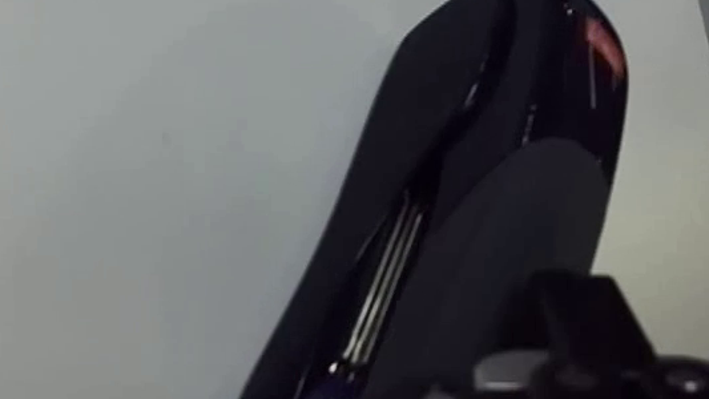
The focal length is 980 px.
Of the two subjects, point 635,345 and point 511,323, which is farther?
point 511,323

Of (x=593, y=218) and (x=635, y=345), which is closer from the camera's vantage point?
(x=635, y=345)

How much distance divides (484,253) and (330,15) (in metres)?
0.07

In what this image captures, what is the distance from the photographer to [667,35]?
12.42 inches

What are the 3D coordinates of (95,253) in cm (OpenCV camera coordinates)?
(-4.5, 0.9, 17.2)

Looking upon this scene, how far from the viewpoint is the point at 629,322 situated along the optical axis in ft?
0.48

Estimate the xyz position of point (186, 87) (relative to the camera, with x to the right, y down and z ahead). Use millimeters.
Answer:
(-32, -21, 190)

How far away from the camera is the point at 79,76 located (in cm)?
17.5

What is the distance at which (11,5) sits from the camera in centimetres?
16.9

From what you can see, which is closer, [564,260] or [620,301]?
[620,301]

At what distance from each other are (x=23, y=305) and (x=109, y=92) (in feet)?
0.14

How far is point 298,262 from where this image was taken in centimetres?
20.1

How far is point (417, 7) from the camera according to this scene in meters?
0.24

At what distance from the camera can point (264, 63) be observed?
0.665ft

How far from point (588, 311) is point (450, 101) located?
2.36 inches

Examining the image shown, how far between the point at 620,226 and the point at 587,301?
13.6 cm

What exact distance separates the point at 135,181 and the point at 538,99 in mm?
77

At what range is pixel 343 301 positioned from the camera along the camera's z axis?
0.18 metres

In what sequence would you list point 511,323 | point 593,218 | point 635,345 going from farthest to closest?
point 593,218
point 511,323
point 635,345

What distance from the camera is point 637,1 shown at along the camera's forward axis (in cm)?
30.7

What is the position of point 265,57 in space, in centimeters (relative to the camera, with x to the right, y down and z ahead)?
(-1.8, -2.9, 20.4)

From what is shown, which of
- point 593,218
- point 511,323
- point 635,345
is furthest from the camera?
point 593,218
